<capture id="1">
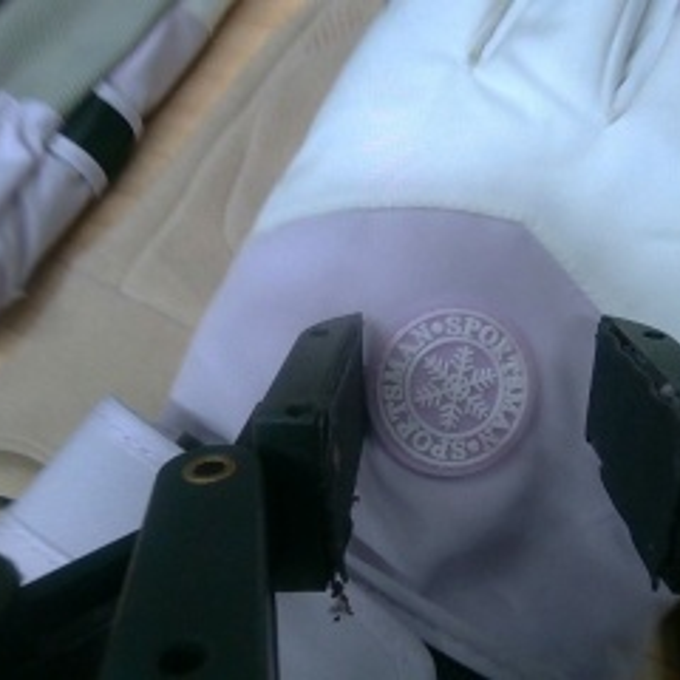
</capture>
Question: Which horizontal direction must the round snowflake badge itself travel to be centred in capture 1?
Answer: Left

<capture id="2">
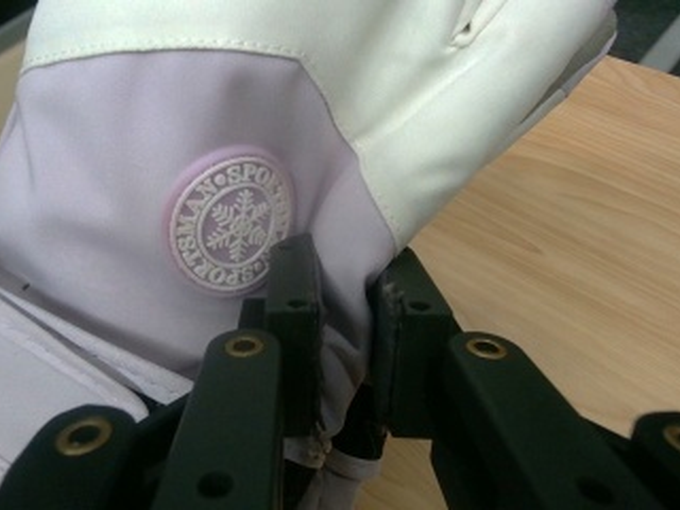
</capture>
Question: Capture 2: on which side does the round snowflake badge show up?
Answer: Left

